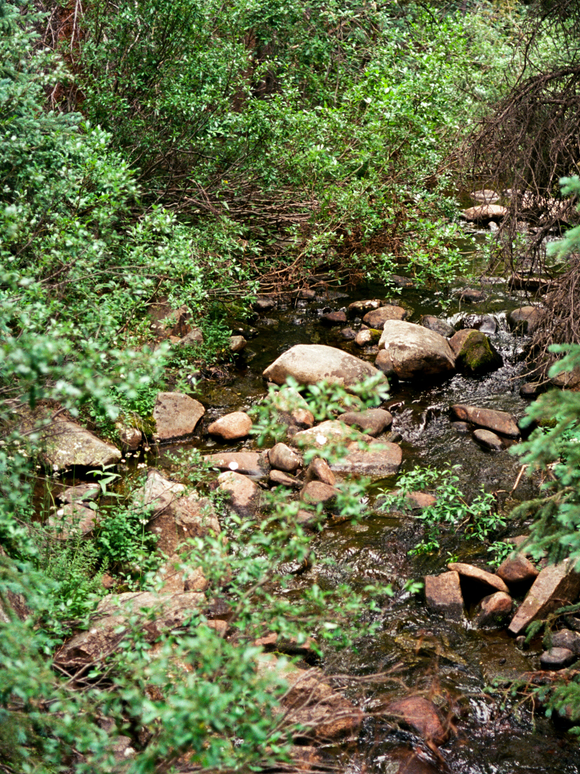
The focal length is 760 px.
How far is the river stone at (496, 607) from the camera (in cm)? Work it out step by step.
Endpoints: (478, 610), (513, 610)
True span: about 26.4 cm
Span in pixels = 513 - 478 = 35 px
Distance = focal length * true span / span in pixels = 760 * 26.4 / 35 = 573.3 cm
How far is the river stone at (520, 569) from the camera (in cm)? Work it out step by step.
Endpoints: (508, 557), (530, 580)
True span: about 25.6 cm
Span in pixels = sqrt((530 - 508)^2 + (580 - 557)^2) = 32 px
Distance = focal length * true span / span in pixels = 760 * 25.6 / 32 = 608.0 cm
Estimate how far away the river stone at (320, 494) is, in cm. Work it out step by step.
Endpoints: (300, 492), (336, 492)
True span: about 33.9 cm
Span in pixels = 336 - 300 = 36 px
Distance = focal length * true span / span in pixels = 760 * 33.9 / 36 = 715.7 cm
